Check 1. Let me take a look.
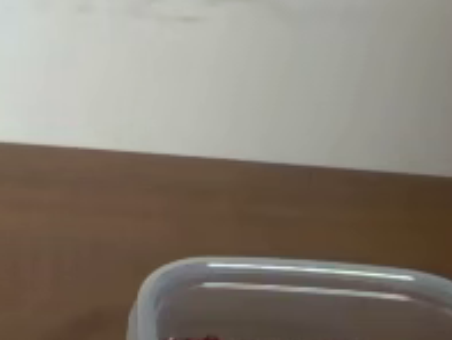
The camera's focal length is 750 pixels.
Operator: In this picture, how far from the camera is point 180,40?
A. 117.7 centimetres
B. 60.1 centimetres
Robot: B.
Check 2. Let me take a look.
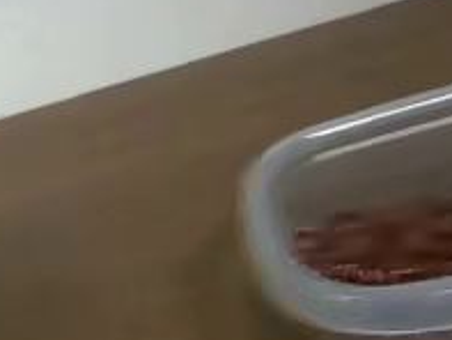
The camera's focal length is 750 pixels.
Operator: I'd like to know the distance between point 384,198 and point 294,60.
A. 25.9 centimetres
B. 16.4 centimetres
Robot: A.
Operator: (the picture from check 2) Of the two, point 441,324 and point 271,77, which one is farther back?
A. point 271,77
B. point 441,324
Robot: A.
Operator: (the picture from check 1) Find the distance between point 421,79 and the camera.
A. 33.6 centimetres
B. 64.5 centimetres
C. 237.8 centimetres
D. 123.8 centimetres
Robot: B.
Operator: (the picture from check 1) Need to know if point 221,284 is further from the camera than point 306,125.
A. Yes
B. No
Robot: B.
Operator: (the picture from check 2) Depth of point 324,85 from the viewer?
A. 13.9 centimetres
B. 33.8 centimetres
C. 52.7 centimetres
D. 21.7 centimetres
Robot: C.
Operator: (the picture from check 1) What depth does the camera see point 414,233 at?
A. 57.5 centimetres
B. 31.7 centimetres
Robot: A.
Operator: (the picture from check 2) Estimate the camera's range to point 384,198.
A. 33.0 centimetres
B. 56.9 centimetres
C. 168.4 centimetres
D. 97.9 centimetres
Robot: A.
